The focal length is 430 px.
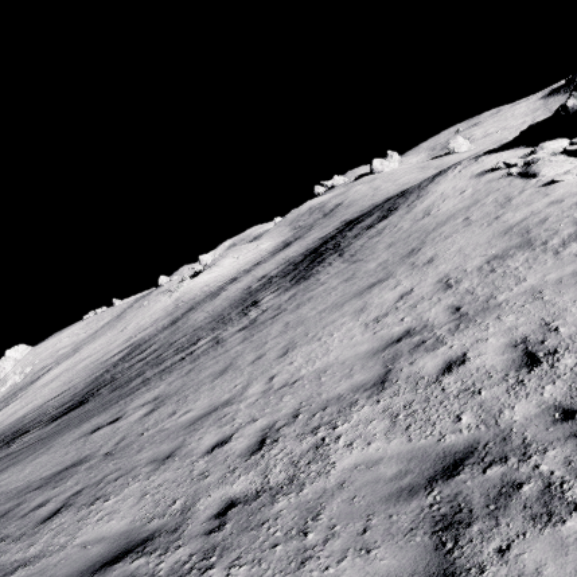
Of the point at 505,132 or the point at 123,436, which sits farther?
the point at 505,132

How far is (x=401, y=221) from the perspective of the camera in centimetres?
1930

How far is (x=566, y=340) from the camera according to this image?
6165 mm

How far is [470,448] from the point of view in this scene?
15.8ft

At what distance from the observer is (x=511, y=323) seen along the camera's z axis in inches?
286

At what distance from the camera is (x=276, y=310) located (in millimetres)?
16301

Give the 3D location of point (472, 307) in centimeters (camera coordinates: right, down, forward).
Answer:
(355, 38, 858)

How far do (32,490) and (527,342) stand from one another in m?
10.5

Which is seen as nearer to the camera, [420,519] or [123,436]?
[420,519]

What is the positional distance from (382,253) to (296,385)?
8.58m

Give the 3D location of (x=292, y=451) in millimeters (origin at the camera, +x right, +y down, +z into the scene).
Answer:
(43, 2359, 6197)

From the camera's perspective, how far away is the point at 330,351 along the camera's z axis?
954 centimetres

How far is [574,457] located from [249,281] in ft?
90.8

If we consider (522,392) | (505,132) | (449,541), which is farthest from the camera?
(505,132)

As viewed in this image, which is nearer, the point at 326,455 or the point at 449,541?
the point at 449,541

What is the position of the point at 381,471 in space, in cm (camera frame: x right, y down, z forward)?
(106, 212, 502)

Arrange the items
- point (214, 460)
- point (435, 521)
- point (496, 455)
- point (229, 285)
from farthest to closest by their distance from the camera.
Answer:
point (229, 285), point (214, 460), point (496, 455), point (435, 521)

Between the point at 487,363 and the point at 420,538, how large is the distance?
333 cm

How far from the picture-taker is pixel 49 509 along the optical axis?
7825 millimetres

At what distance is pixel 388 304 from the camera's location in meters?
10.6

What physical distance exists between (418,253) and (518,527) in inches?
419

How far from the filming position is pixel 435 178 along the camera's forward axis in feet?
79.7

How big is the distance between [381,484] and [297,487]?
1131 mm
